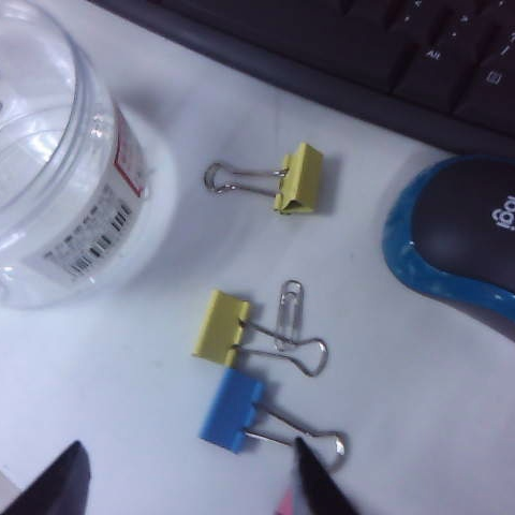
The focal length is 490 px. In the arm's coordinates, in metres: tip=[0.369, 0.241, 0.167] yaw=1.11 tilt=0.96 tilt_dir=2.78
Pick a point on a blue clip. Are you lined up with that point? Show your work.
Blue clip: at (234, 409)
Going straight down, the gripper lands at: (246, 455)
Gap right in the picture ≈ -0.004 m
Gap up in the picture ≈ 0.015 m
Picture right, in the arm's axes = (cos(yaw), sin(yaw)) = (cos(1.11), sin(1.11)) = (0.445, 0.896)
Picture up, in the arm's axes = (-sin(yaw), cos(yaw)) = (-0.896, 0.445)
Move = gap right * picture right + gap up * picture up = -0.004 * (0.445, 0.896) + 0.015 * (-0.896, 0.445) = (-0.015, 0.003) m
Target = tip + move = (0.369, 0.241) + (-0.015, 0.003) = (0.354, 0.244) m
Distance to move = sqrt((-0.015)^2 + 0.003^2) = 0.015 m
Lined up (within 0.02 m)? 0.015 < 0.02, so yes
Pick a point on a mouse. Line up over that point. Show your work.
Mouse: at (490, 258)
Going straight down, the gripper lands at: (246, 455)
Gap right in the picture ≈ 0.077 m
Gap up in the picture ≈ 0.056 m
Picture right, in the arm's axes = (cos(yaw), sin(yaw)) = (cos(1.11), sin(1.11)) = (0.445, 0.896)
Picture up, in the arm's axes = (-sin(yaw), cos(yaw)) = (-0.896, 0.445)
Move = gap right * picture right + gap up * picture up = 0.077 * (0.445, 0.896) + 0.056 * (-0.896, 0.445) = (-0.016, 0.094) m
Target = tip + move = (0.369, 0.241) + (-0.016, 0.094) = (0.353, 0.335) m
Distance to move = sqrt((-0.016)^2 + 0.094^2) = 0.095 m
Lined up before the move (within 0.02 m)? 0.095 >= 0.02, so no
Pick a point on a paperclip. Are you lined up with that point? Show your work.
Paperclip: at (291, 311)
Going straight down, the gripper lands at: (246, 455)
Gap right in the picture ≈ 0.016 m
Gap up in the picture ≈ 0.051 m
Picture right, in the arm's axes = (cos(yaw), sin(yaw)) = (cos(1.11), sin(1.11)) = (0.445, 0.896)
Picture up, in the arm's axes = (-sin(yaw), cos(yaw)) = (-0.896, 0.445)
Move = gap right * picture right + gap up * picture up = 0.016 * (0.445, 0.896) + 0.051 * (-0.896, 0.445) = (-0.039, 0.037) m
Target = tip + move = (0.369, 0.241) + (-0.039, 0.037) = (0.330, 0.278) m
Distance to move = sqrt((-0.039)^2 + 0.037^2) = 0.054 m
Lined up (within 0.02 m)? 0.054 >= 0.02, so no
